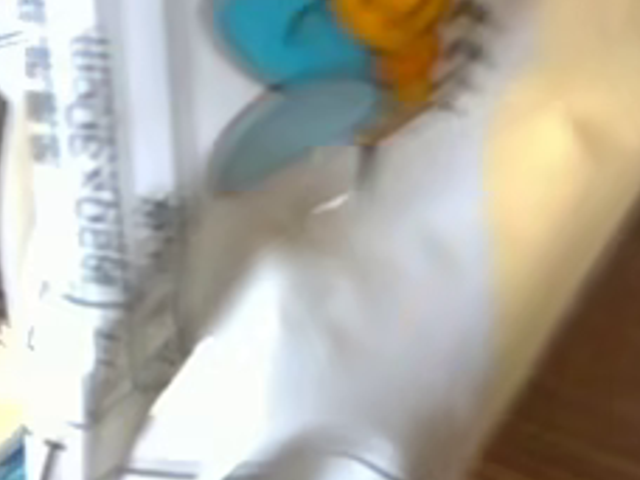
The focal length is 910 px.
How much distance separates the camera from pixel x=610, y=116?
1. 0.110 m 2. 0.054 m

1.

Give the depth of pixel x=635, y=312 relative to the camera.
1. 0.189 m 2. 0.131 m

2.

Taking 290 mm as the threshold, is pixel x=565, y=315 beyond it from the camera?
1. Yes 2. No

2.

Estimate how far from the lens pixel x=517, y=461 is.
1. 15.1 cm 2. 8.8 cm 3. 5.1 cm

1.

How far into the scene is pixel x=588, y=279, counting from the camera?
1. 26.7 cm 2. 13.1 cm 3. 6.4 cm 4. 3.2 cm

2.

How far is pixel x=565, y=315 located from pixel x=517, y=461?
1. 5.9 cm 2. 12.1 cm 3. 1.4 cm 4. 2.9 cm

4.

